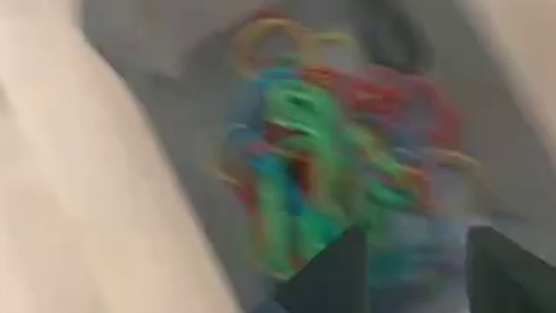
Tell me the distance from the camera to the spot at column 250, row 293. Answer in centimeters. Answer: From the viewpoint of this photo, the spot at column 250, row 293 is 27.5 cm away.
Need depth of the spot at column 422, row 245 from the camera. Answer in centimeters. Answer: The distance from the camera to the spot at column 422, row 245 is 26.5 cm.
Please determine how far apart the spot at column 92, row 242 and the spot at column 201, row 87 are. Answer in centimeters. Answer: The distance separating the spot at column 92, row 242 and the spot at column 201, row 87 is roughly 9.6 cm.
Is the distance from the camera to the spot at column 92, row 242 greater than the distance to the spot at column 329, row 276? Answer: yes
What's the camera's distance to the spot at column 463, row 140 (centimeters)? Answer: The spot at column 463, row 140 has a depth from the camera of 27.0 cm.
Find the distance between the spot at column 322, row 211 and the camera. Answer in centimeters. Answer: The depth of the spot at column 322, row 211 is 25.8 cm.
Check: the spot at column 201, row 87 nearer than 10 cm to camera? Answer: no
